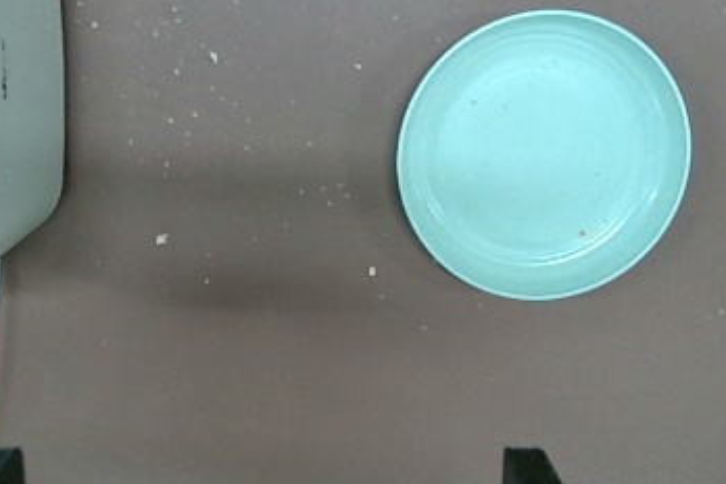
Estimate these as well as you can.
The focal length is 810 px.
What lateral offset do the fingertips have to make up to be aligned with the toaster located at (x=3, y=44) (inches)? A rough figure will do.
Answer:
left: 6
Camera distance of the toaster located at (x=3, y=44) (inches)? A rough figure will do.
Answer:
17
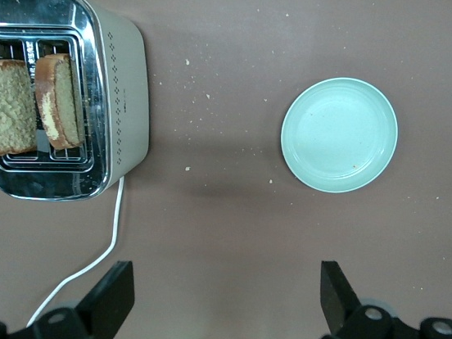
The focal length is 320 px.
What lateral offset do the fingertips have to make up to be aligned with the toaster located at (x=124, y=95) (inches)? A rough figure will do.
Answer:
left: 6
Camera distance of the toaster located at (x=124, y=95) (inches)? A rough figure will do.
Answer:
17
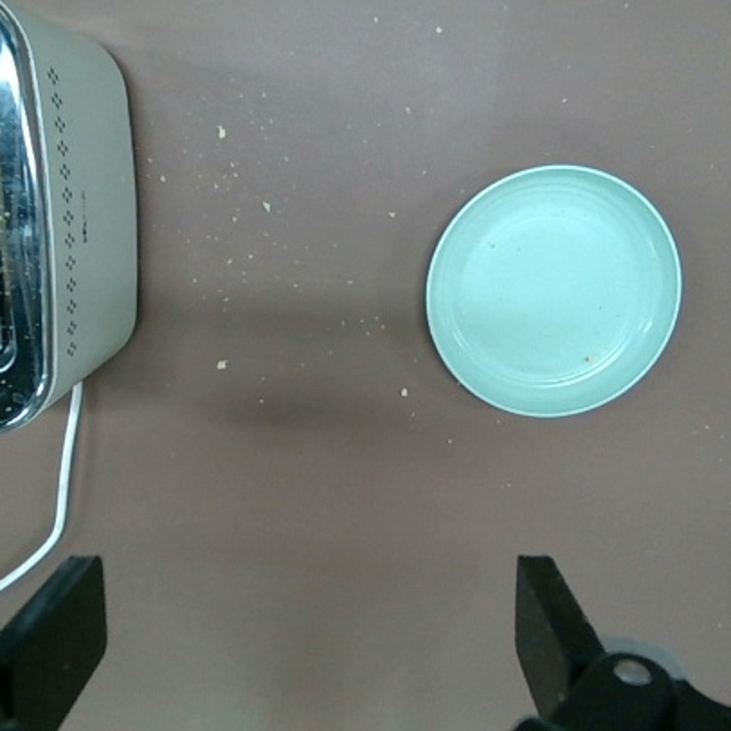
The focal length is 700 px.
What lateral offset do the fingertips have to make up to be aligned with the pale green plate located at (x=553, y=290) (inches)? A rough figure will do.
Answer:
right: 7
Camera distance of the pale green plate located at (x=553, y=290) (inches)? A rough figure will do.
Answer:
22
